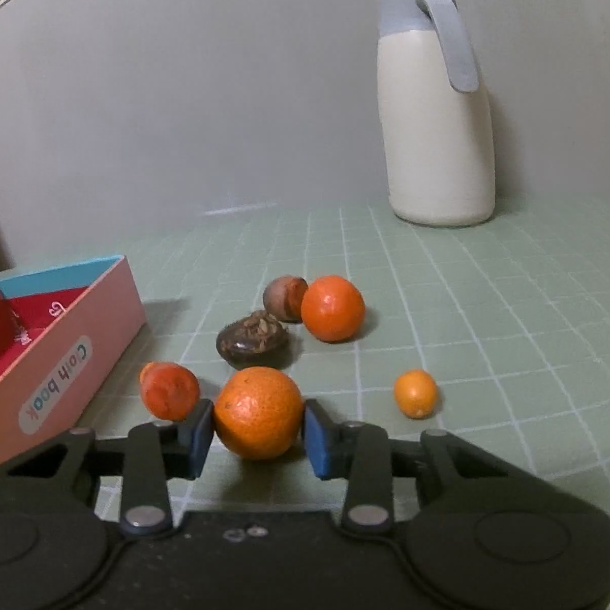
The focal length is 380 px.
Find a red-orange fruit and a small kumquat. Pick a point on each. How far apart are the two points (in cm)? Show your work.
Red-orange fruit: pixel (169, 390), depth ≈ 18.2 cm
Small kumquat: pixel (416, 394), depth ≈ 15.2 cm
Difference in the image plane ≈ 11.3 cm
Depth difference = 18.2 - 15.2 = 3.0 cm
Total distance = √(difference in the image plane² + depth difference²) = √(11.3² + 3.0²) = 11.7 cm
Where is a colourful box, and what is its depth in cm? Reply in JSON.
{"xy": [64, 373], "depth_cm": 19.4}
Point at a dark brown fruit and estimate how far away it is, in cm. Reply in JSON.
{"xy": [251, 346], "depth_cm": 20.6}
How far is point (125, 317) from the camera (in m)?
0.266
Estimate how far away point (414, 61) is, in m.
0.278
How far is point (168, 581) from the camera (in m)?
0.042
